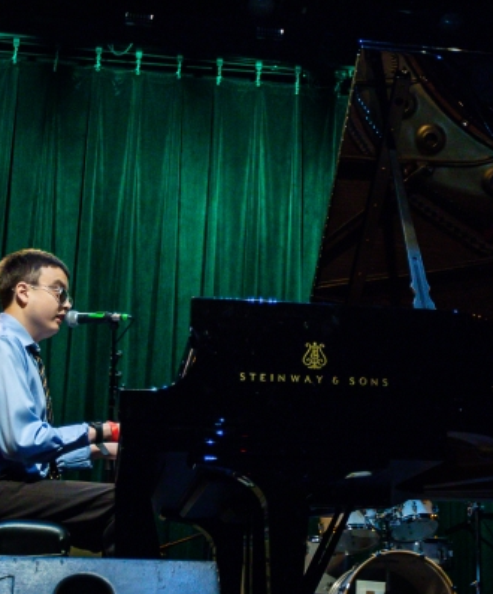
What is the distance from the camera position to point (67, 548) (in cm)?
317

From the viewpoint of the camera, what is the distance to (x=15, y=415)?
3390 mm

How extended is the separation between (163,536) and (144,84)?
324 cm

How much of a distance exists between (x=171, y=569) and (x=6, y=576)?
0.39 m

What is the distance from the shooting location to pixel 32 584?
93.4 inches

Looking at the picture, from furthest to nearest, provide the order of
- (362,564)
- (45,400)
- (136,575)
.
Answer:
1. (362,564)
2. (45,400)
3. (136,575)

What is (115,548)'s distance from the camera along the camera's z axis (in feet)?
9.85

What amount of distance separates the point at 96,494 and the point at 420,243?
162 cm

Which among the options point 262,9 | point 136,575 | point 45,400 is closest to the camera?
point 136,575

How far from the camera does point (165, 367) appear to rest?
694cm

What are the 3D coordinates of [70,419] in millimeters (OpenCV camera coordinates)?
(-1167, 814, 6746)

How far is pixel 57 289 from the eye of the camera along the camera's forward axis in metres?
3.95

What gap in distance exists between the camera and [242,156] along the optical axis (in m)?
7.44

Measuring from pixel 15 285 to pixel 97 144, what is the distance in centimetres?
355

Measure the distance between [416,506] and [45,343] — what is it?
107 inches

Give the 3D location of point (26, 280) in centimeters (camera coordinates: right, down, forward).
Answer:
(-85, -6, 390)

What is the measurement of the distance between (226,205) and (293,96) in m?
1.02

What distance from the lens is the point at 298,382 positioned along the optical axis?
273cm

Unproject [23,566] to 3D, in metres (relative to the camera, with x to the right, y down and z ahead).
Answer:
(-0.53, 0.63, 2.40)

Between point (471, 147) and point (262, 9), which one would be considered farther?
point (262, 9)

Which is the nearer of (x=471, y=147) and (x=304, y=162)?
(x=471, y=147)

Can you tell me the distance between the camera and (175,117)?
7.40 m

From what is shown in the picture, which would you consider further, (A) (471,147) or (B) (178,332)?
(B) (178,332)
